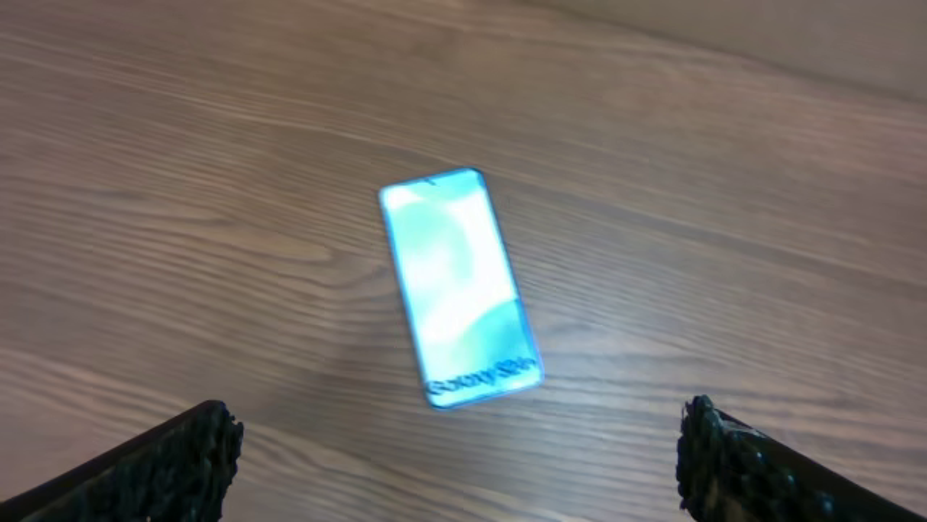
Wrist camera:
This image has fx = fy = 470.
Moving straight along its axis, the tool tip reaches the level of the slim blue-screened phone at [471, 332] after 0.192 metres.
The left/right displacement of the slim blue-screened phone relative to the tool tip is 0.005 metres right.
